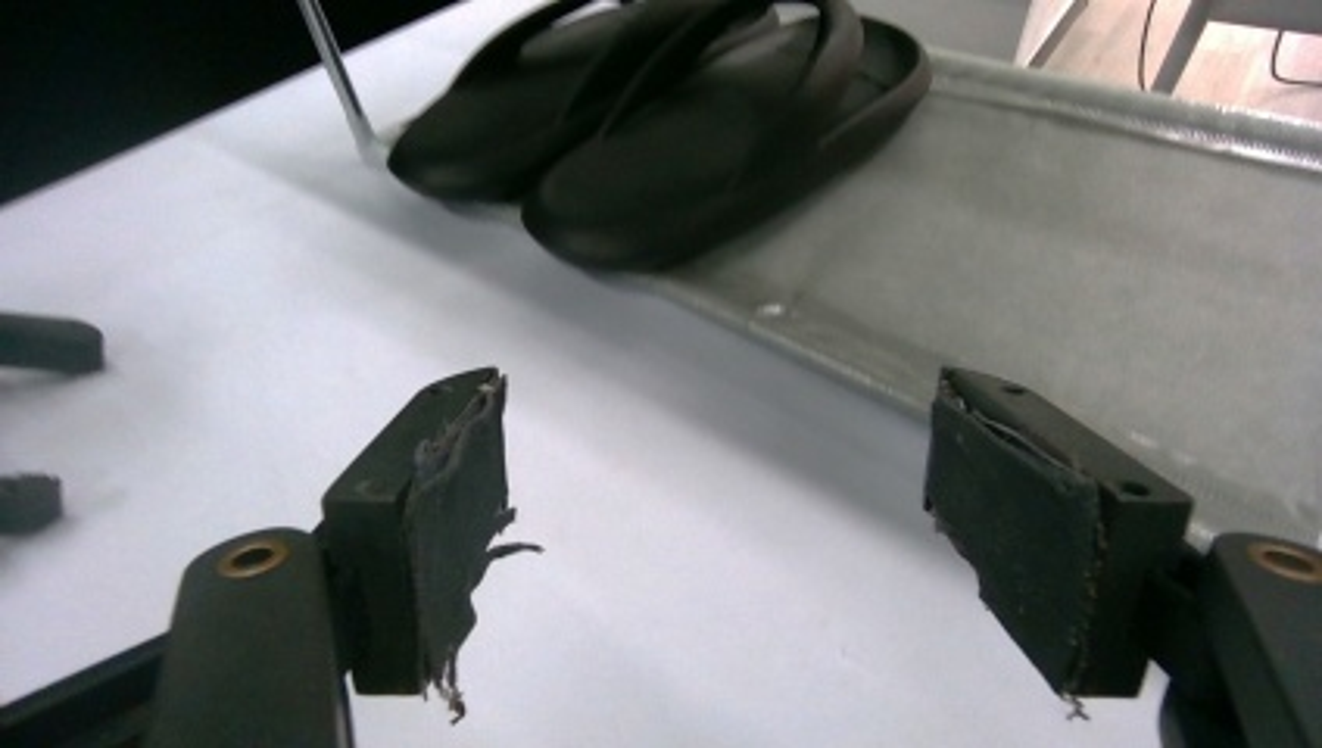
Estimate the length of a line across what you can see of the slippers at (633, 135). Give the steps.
True span ≈ 25.0 cm
Opposite edges: (397, 135), (887, 135)
Span in pixels = 887 − 397 = 490 px
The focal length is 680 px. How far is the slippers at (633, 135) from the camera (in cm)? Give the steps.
Distance from the camera = focal length × true span / span in pixels = 680 × 25.0 / 490 = 34.7 cm
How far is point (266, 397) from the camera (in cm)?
27.8
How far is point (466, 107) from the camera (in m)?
0.357
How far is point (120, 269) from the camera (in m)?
0.351
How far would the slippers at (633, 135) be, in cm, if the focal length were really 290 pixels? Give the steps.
Distance from the camera = focal length × true span / span in pixels = 290 × 25.0 / 490 = 14.8 cm
